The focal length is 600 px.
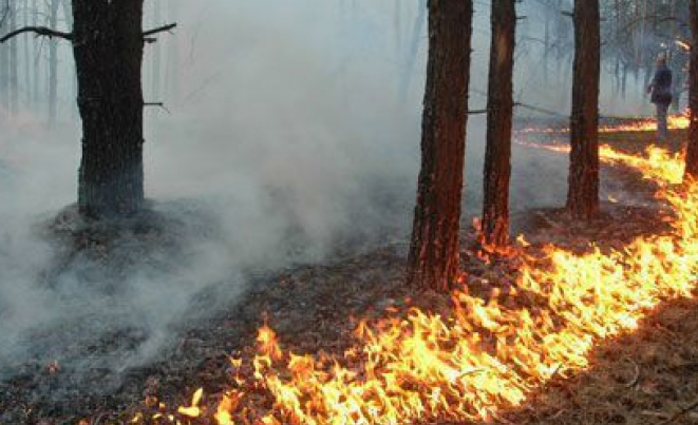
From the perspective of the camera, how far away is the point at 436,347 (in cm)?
521

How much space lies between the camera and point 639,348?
5232 mm

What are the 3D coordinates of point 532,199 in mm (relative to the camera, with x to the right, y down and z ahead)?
(3103, -212, 10001)

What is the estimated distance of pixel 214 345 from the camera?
18.4 ft

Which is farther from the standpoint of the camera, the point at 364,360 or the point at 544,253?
the point at 544,253

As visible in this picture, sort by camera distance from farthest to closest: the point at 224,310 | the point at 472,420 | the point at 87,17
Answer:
the point at 87,17
the point at 224,310
the point at 472,420

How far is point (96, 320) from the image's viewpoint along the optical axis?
598cm

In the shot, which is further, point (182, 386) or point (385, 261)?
point (385, 261)

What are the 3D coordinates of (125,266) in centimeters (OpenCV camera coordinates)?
(-256, 62, 697)

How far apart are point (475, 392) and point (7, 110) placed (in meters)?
35.5

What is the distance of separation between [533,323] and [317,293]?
90.0 inches

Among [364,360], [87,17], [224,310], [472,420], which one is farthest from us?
[87,17]

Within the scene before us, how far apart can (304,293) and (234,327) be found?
3.07 ft

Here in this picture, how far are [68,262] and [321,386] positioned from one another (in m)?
3.84

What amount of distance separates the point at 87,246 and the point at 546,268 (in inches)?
213

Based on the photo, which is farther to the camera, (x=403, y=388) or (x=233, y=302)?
(x=233, y=302)

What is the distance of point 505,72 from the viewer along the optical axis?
760 centimetres

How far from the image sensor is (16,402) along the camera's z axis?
4823 mm

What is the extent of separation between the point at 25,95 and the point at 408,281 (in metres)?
51.4

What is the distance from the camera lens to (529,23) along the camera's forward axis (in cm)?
5460

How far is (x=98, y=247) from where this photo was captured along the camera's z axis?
23.7ft

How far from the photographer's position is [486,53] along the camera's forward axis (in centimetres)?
6065

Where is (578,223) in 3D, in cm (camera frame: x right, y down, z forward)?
(328, 15, 846)
